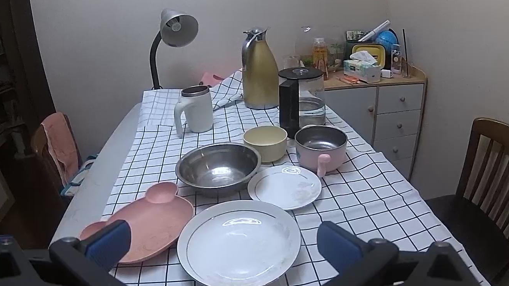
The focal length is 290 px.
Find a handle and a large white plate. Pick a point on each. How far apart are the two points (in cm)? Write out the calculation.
Handle: pixel (323, 165), depth ≈ 57.7 cm
Large white plate: pixel (239, 242), depth ≈ 48.4 cm
Difference in the image plane ≈ 22.1 cm
Depth difference = 57.7 - 48.4 = 9.3 cm
Distance = √(difference in the image plane² + depth difference²) = √(22.1² + 9.3²) = 24.0 cm
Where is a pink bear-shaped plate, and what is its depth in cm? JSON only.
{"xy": [150, 227], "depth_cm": 54.0}
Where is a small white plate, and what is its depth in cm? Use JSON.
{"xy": [284, 187], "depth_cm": 60.8}
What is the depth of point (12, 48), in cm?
211.3
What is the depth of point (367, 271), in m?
0.069
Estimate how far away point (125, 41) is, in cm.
124.4
